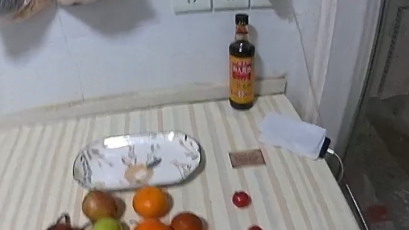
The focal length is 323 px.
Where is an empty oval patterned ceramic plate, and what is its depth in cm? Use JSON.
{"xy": [138, 160], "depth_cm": 70.0}
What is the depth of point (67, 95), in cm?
82.1
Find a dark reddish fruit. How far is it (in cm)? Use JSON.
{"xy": [187, 227], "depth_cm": 53.6}
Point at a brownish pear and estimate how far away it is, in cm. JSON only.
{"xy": [100, 204], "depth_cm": 57.2}
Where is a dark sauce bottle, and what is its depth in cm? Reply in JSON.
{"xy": [240, 64], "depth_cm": 70.7}
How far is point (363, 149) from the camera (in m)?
0.688
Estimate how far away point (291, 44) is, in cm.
74.2
